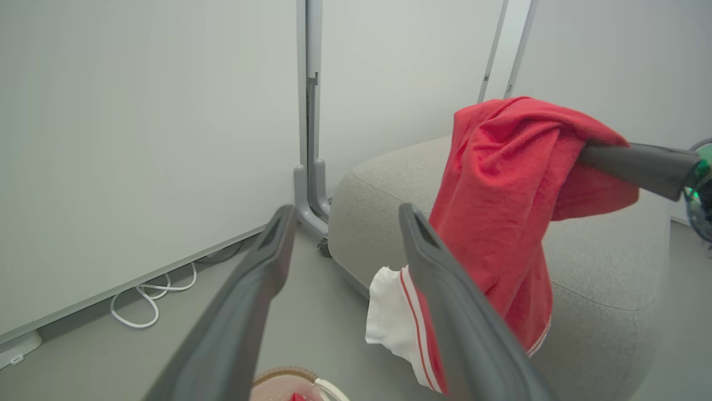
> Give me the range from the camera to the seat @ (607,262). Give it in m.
0.340 m.
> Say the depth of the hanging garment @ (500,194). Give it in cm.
16.4 cm.
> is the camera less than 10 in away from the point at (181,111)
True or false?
False.
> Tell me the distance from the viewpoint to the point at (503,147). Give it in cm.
17.1 cm.
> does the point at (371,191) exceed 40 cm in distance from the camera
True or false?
True.
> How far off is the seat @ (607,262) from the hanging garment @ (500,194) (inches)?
12.2 in.
